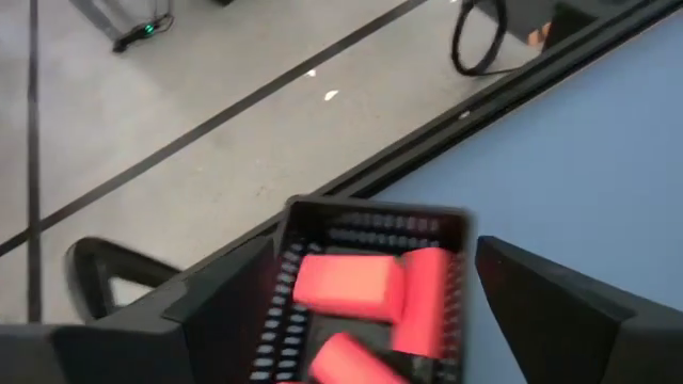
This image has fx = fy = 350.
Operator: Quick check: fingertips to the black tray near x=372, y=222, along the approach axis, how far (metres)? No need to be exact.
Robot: About 0.09 metres along the axis.
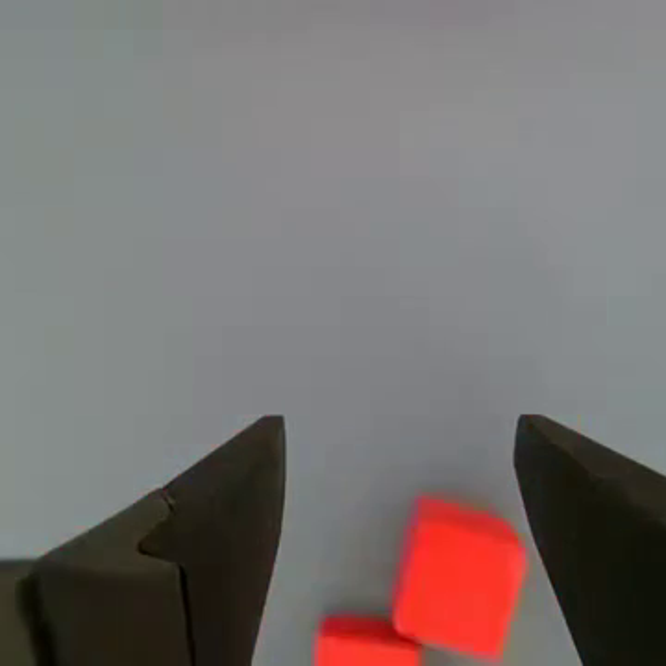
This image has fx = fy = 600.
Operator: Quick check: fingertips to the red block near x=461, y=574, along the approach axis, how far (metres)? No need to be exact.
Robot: About 0.03 metres along the axis.
